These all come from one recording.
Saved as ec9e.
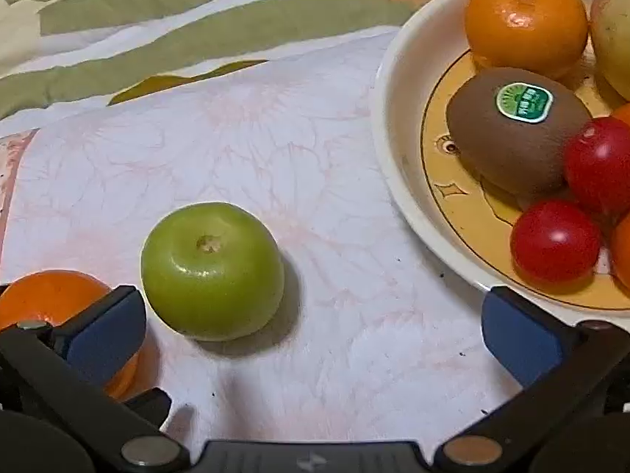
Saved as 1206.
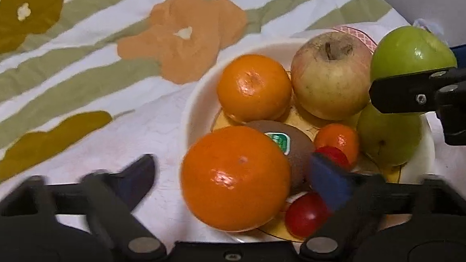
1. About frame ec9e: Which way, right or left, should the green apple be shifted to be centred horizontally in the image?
Right.
